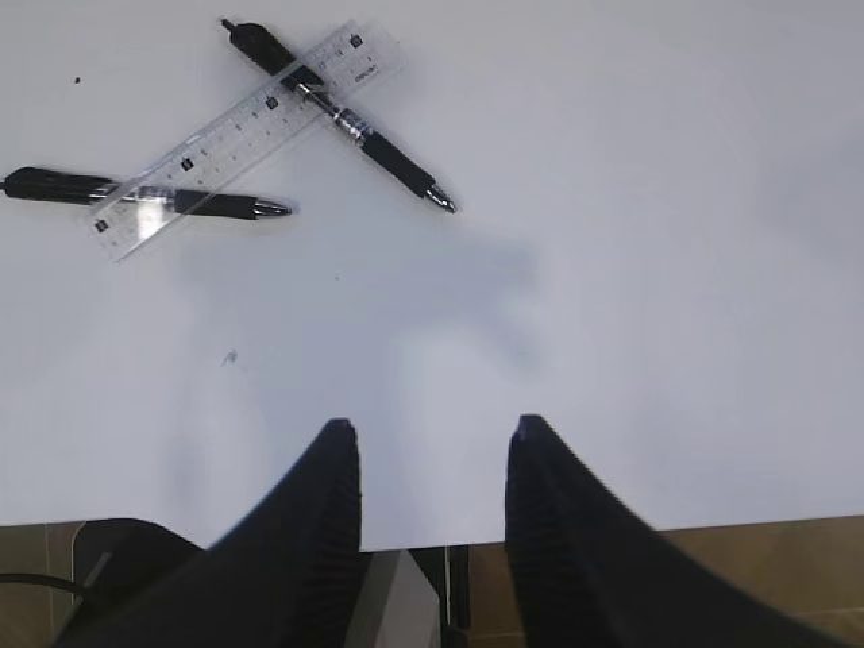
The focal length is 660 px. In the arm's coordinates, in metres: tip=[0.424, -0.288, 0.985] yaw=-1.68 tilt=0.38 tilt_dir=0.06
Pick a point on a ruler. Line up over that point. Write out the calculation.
Ruler: pixel (358, 54)
Spot straight below the gripper: (447, 331)
Gap right in the picture ≈ -0.043 m
Gap up in the picture ≈ 0.131 m
Picture right, in the arm's axes = (cos(yaw), sin(yaw)) = (cos(-1.68), sin(-1.68)) = (-0.109, -0.994)
Picture up, in the arm's axes = (-sin(yaw), cos(yaw)) = (0.994, -0.109)
Move = gap right × picture right + gap up × picture up = -0.043 × (-0.109, -0.994) + 0.131 × (0.994, -0.109) = (0.135, 0.028) m
New position = tip + move = (0.424, -0.288) + (0.135, 0.028) = (0.559, -0.260) m
Length of the move = √(0.135² + 0.028²) = 0.138 m
Lined up to begin with (within 0.02 m)? 0.138 ≥ 0.02, so no
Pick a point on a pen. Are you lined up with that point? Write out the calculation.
Pen: pixel (250, 37)
Spot straight below the gripper: (447, 331)
Gap right in the picture ≈ -0.095 m
Gap up in the picture ≈ 0.140 m
Picture right, in the arm's axes = (cos(yaw), sin(yaw)) = (cos(-1.68), sin(-1.68)) = (-0.109, -0.994)
Picture up, in the arm's axes = (-sin(yaw), cos(yaw)) = (0.994, -0.109)
Move = gap right × picture right + gap up × picture up = -0.095 × (-0.109, -0.994) + 0.140 × (0.994, -0.109) = (0.150, 0.079) m
New position = tip + move = (0.424, -0.288) + (0.150, 0.079) = (0.574, -0.209) m
Length of the move = √(0.150² + 0.079²) = 0.170 m
Lined up (within 0.02 m)? 0.170 ≥ 0.02, so no
